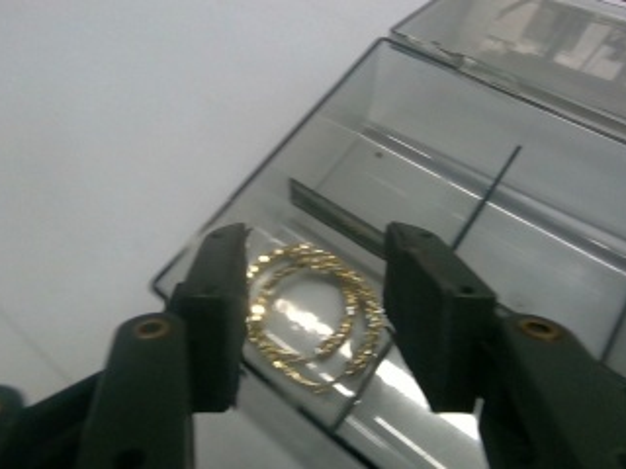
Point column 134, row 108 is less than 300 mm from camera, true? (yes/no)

Yes

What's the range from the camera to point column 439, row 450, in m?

0.136 m

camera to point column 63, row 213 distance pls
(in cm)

17.6 cm

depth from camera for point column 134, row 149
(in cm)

19.1 cm

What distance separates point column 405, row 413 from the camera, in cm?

14.0 cm

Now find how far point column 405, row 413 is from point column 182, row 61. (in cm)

19.4 cm

